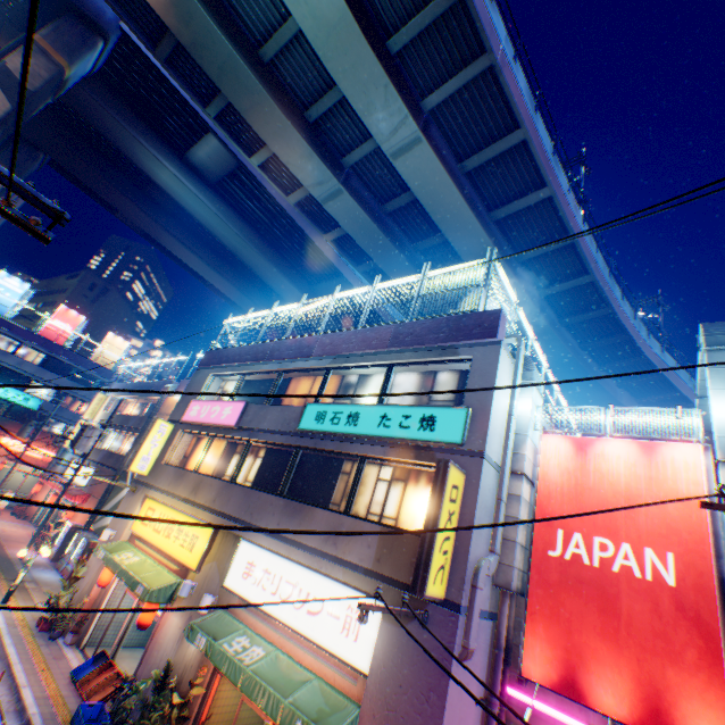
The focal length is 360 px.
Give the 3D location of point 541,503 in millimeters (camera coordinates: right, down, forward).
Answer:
(4105, 3249, 8333)

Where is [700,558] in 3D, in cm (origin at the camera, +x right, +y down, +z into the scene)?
(602, 349, 647)

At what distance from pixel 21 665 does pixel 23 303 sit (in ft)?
139

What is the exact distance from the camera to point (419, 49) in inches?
603

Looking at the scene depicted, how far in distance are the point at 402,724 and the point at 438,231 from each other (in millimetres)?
22480

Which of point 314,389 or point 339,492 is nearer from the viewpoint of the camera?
point 339,492

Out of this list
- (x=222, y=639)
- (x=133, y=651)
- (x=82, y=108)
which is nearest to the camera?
(x=222, y=639)

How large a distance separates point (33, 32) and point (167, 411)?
83.9 feet

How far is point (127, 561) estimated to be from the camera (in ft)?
42.8

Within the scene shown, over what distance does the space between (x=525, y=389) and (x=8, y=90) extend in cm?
2430

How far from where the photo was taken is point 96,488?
26217mm

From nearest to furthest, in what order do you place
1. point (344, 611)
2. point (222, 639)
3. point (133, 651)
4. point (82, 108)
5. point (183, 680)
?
point (344, 611)
point (222, 639)
point (183, 680)
point (133, 651)
point (82, 108)

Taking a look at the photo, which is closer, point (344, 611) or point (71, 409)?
point (344, 611)

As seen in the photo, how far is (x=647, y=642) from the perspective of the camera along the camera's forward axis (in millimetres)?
6308

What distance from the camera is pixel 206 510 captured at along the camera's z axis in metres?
12.7

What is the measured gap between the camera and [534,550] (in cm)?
794

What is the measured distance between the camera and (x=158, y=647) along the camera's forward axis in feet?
36.1

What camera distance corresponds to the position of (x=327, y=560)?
8919 millimetres

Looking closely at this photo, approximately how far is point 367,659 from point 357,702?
2.34ft

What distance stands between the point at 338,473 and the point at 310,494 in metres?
1.15

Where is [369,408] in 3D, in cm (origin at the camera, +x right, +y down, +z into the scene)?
(22, 136, 1066)

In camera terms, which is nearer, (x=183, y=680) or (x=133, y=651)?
(x=183, y=680)

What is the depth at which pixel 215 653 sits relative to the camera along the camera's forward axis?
8.48 meters
